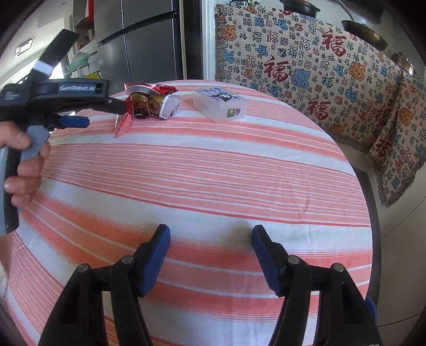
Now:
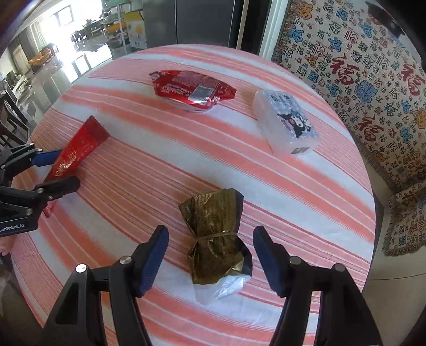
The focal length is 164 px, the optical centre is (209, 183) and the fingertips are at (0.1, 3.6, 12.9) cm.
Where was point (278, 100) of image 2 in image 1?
[208, 90]
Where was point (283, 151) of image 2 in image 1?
[222, 119]
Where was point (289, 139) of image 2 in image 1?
[219, 104]
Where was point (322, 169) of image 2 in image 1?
[262, 123]
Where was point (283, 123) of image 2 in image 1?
[213, 98]
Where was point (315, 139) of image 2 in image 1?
[242, 100]
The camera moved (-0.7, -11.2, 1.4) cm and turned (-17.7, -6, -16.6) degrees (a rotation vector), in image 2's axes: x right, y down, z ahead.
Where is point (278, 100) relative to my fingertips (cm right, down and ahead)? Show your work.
In image 1: (208, 90)
Lens distortion: large, but it has little effect on this depth
Corrected for the turn = (208, 90) rotated by (17.7, 6, 16.6) degrees = (271, 12)
Parallax in y = 12 − 100 = -88 px
Pixels from centre = 12 − 183 = -171 px
Depth = (focal length × move down − pixels from centre × move ahead) / parallax = (164 × (-11.2) − (-171) × 1.4) / (-88) = (-1836.8 − (-239.4)) / (-88) = -1597.4 / (-88) = 18.2 cm
Right of the camera ≈ 9.0 cm
Down from the camera ≈ -10.9 cm
From the fingertips = (right, down, depth) − fingertips = (9.0, -10.9, 18.2) − (0.1, 3.6, 12.9) = (8.9, -14.5, 5.3) cm
Between the fingers? no
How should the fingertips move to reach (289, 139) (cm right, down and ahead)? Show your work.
In image 1: (219, 104)
Lens distortion: large, but it has little effect on this depth
Corrected for the turn = (219, 104) rotated by (17.7, 6, 16.6) degrees = (277, 37)
Parallax in y = 37 − 139 = -102 px
Pixels from centre = 37 − 183 = -146 px
Depth = (focal length × move down − pixels from centre × move ahead) / parallax = (164 × (-11.2) − (-146) × 1.4) / (-102) = (-1836.8 − (-204.4)) / (-102) = -1632.4 / (-102) = 16.0 cm
Right of the camera ≈ 8.6 cm
Down from the camera ≈ -4.8 cm
From the fingertips = (right, down, depth) − fingertips = (8.6, -4.8, 16.0) − (0.1, 3.6, 12.9) = (8.5, -8.4, 3.1) cm
Between the fingers? no
